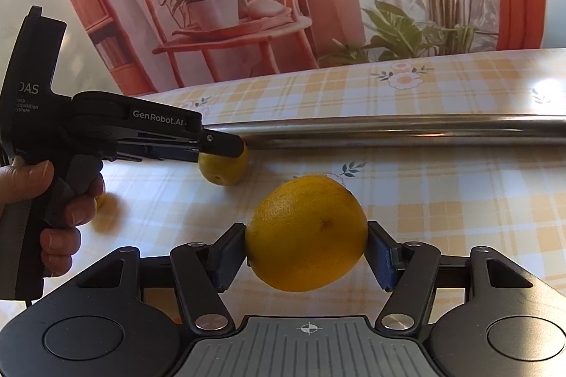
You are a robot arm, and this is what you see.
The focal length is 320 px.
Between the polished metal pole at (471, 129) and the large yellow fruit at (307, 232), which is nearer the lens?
the large yellow fruit

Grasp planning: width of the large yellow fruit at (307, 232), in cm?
roughly 5.0 centimetres

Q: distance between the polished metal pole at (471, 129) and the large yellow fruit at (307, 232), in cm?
roughly 18.8 centimetres

